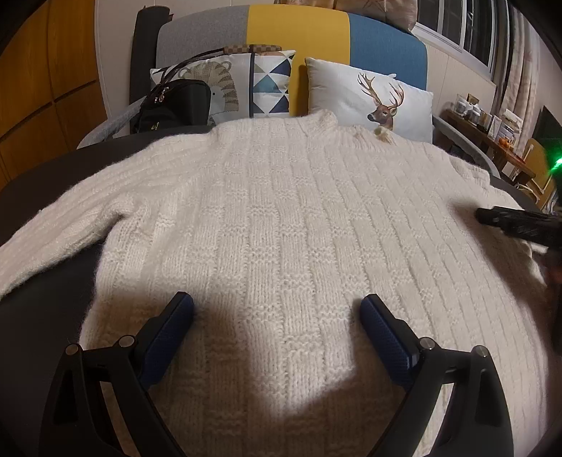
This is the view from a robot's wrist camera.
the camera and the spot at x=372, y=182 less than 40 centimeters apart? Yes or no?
yes

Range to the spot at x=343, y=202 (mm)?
169 millimeters

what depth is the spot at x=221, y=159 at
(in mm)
200 millimeters

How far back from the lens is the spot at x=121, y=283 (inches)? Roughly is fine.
4 inches

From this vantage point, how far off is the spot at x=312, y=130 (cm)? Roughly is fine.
25 centimeters

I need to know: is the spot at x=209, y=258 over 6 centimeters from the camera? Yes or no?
yes

